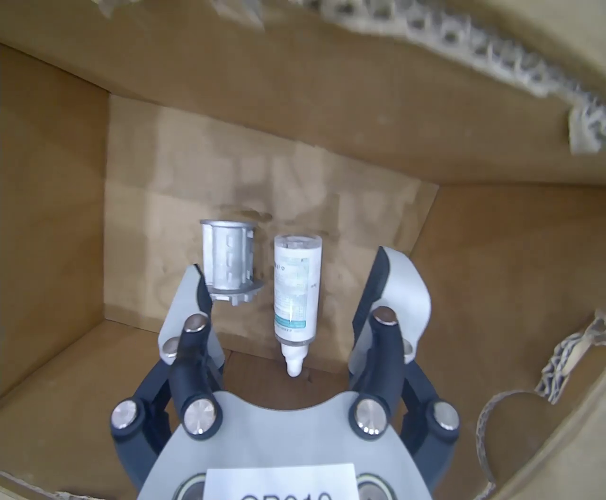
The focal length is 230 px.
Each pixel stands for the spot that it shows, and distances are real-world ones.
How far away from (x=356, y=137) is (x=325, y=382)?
230 mm

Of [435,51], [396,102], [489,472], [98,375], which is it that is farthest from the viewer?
[98,375]

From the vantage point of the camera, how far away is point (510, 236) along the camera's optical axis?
12.8 cm

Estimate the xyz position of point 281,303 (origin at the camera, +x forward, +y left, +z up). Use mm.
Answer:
(179, 13, -44)

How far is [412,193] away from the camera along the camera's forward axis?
20.2 centimetres

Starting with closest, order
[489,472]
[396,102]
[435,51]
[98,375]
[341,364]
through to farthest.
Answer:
[435,51], [396,102], [489,472], [98,375], [341,364]

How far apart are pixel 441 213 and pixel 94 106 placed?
284mm

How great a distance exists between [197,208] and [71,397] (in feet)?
0.56

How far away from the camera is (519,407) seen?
0.328 ft

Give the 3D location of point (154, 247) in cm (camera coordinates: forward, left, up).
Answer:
(20.9, 13.2, -0.1)

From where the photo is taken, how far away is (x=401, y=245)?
21.5 cm

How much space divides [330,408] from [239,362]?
20.1cm

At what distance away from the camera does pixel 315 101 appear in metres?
0.10

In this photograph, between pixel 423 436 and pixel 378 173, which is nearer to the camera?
pixel 423 436

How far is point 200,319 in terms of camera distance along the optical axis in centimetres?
8.7

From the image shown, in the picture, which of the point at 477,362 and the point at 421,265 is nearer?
the point at 477,362

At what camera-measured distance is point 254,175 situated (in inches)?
7.65

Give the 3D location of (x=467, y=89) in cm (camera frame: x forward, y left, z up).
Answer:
(6.0, -4.7, 4.4)

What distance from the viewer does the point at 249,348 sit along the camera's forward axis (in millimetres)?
241

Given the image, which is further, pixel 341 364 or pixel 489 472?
pixel 341 364

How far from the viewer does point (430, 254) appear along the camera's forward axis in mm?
195

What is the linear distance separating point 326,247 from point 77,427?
22.5cm

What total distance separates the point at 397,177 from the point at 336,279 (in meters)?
0.11
